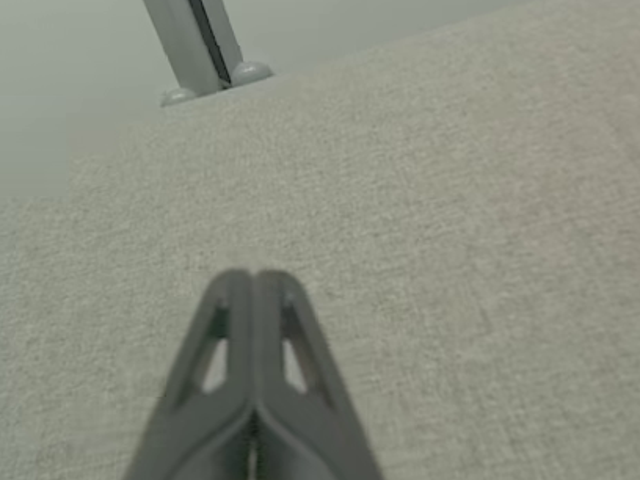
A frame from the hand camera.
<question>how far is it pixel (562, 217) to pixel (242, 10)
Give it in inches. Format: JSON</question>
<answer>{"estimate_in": 19.5}</answer>
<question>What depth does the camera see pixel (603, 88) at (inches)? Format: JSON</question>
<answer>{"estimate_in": 11.7}</answer>
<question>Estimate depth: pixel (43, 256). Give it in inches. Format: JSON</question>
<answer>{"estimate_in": 12.0}</answer>
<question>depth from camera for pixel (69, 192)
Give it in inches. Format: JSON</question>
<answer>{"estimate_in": 13.7}</answer>
